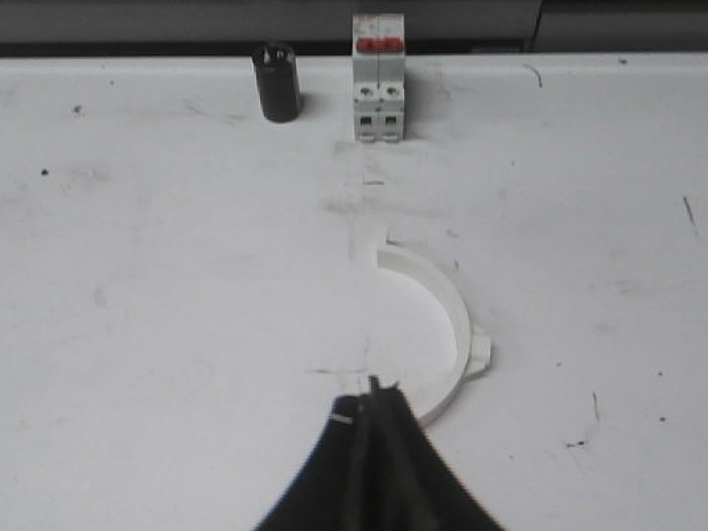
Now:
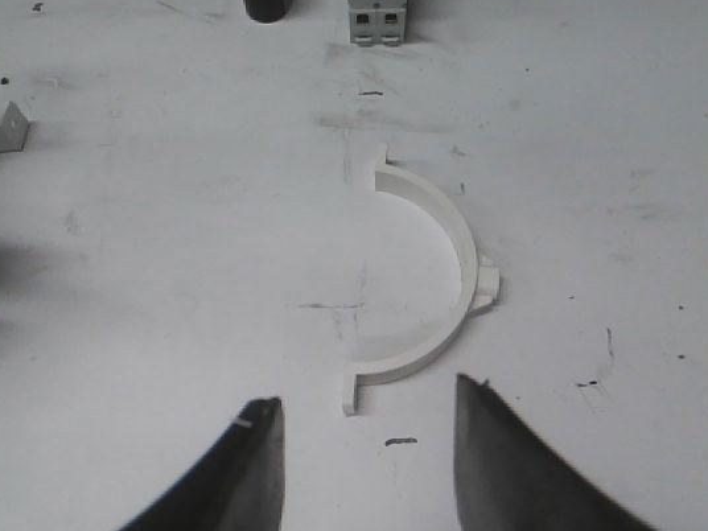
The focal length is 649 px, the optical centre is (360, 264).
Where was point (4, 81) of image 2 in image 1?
[44, 172]
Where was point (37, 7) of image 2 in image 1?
[77, 109]
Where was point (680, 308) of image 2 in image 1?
[660, 374]
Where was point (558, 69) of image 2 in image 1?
[540, 162]
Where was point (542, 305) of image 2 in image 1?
[532, 371]
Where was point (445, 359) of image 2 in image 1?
[443, 421]
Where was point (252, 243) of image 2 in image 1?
[264, 314]
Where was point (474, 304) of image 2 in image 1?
[468, 369]
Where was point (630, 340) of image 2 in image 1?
[615, 403]
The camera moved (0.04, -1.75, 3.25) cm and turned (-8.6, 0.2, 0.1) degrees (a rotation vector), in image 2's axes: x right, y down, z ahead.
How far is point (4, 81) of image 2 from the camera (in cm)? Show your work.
In image 1: (44, 172)
Lens distortion: small
Corrected for the turn = (44, 172) rotated by (8.6, -0.2, -0.1) degrees = (30, 70)
Disparity in x = 30 - 4 = 26 px
Pixels from centre = 30 - 360 = -330 px
Depth = (focal length * move right - pixels from centre * move ahead) / disparity = (649 * 0.04 - (-330) * 3.25) / 26 = (25.96 - (-1072.5)) / 26 = 1098.46 / 26 = 42.2 cm
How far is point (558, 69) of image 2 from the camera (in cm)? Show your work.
In image 1: (540, 162)
Lens distortion: small
Corrected for the turn = (540, 162) rotated by (8.6, -0.2, -0.1) degrees = (544, 59)
Disparity in x = 544 - 558 = -14 px
Pixels from centre = 544 - 360 = 184 px
Depth = (focal length * move right - pixels from centre * move ahead) / disparity = (649 * 0.04 - 184 * 3.25) / (-14) = (25.96 - 598) / (-14) = -572.04 / (-14) = 40.9 cm
